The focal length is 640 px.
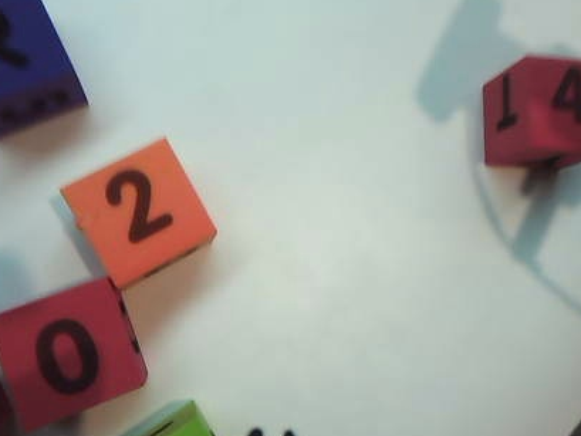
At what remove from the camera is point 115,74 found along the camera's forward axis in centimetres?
34.8

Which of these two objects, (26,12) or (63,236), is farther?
(63,236)

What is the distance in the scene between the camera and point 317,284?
0.356 meters

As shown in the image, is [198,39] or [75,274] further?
[198,39]

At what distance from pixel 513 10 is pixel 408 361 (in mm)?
227

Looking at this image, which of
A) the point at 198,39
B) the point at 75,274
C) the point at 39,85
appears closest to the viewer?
the point at 39,85

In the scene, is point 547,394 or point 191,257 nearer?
point 191,257

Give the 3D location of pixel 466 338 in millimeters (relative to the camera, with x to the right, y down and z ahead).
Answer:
(101, 69, 367)

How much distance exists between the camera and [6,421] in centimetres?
32.2

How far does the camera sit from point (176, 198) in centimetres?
29.6

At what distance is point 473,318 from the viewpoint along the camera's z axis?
0.369m

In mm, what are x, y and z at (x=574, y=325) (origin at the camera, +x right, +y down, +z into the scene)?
(170, 65, 380)

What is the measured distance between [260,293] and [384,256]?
0.240 ft

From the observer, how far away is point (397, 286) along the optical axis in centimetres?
36.3

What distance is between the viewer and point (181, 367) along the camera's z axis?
1.111 feet

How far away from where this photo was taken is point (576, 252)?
386 millimetres

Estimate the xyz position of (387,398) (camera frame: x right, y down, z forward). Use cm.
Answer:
(5.3, 9.9, 35.5)

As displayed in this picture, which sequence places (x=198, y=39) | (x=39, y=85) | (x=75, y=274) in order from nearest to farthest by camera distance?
(x=39, y=85)
(x=75, y=274)
(x=198, y=39)

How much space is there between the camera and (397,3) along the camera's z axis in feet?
1.251

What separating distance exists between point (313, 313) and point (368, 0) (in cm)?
18.6

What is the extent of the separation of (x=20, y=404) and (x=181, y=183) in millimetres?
112

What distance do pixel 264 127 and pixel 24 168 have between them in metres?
0.124

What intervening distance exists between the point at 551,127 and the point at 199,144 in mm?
190
